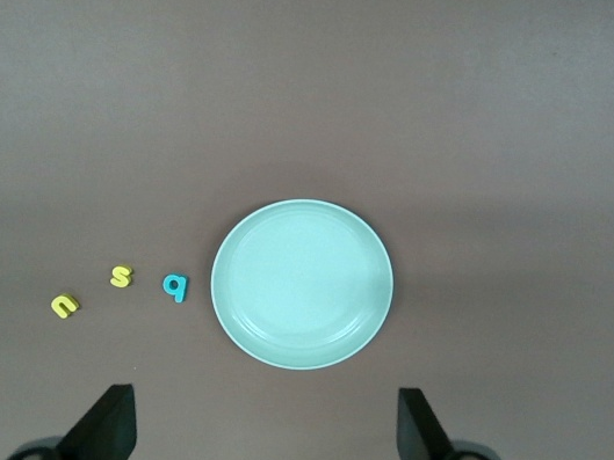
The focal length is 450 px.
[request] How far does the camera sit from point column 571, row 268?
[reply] 520 mm
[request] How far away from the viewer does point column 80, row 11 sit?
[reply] 439 mm
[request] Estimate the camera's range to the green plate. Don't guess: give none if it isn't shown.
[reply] 511 mm
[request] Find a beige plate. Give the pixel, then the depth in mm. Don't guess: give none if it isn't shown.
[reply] none
